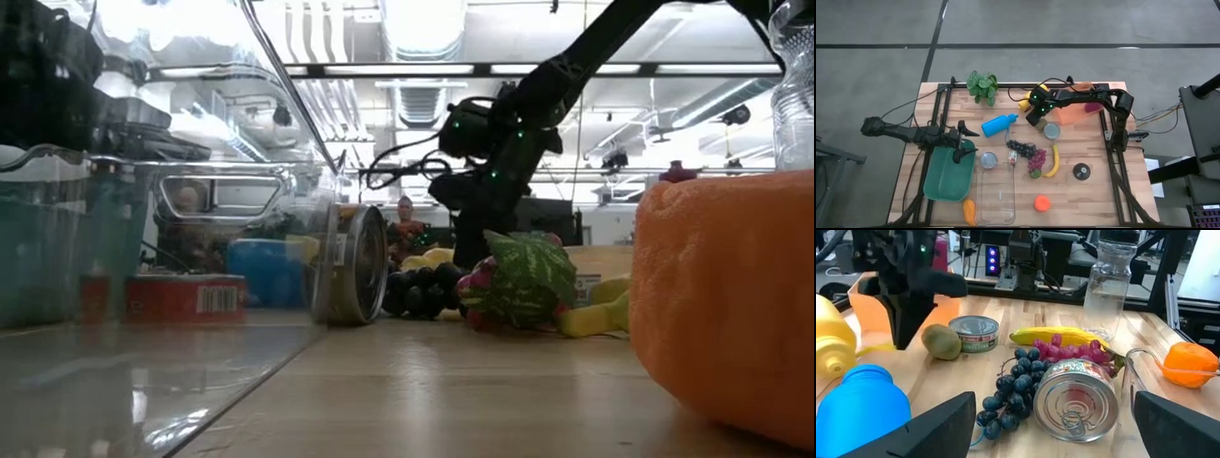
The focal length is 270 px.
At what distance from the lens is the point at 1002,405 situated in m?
0.29

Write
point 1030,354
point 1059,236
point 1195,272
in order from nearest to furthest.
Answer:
point 1030,354, point 1059,236, point 1195,272

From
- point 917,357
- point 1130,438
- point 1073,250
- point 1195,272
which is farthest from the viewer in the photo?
point 1195,272

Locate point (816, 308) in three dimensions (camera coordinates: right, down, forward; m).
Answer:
(-0.275, -0.048, 0.381)

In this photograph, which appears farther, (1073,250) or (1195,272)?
(1195,272)

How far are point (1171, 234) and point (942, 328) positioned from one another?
0.64 m

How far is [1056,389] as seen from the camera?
26.4 cm

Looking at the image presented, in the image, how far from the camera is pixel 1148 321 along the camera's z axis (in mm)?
665

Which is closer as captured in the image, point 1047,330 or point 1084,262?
point 1047,330

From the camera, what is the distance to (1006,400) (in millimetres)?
299

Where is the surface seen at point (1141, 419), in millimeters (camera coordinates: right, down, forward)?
(47, 29, 99)

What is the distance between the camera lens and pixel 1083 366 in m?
0.26

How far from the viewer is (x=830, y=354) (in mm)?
334

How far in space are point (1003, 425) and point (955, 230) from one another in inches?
37.10

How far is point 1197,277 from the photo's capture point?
2.80m

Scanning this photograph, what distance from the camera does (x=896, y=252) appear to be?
0.33 metres

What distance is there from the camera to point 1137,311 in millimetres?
739

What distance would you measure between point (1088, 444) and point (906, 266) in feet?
0.95

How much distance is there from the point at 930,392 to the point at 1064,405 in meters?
0.17

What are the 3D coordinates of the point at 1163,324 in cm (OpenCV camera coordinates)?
(36.7, -4.9, 65.5)

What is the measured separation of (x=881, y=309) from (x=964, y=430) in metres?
0.44

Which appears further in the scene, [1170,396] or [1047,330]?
[1047,330]

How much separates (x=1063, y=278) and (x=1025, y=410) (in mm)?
884
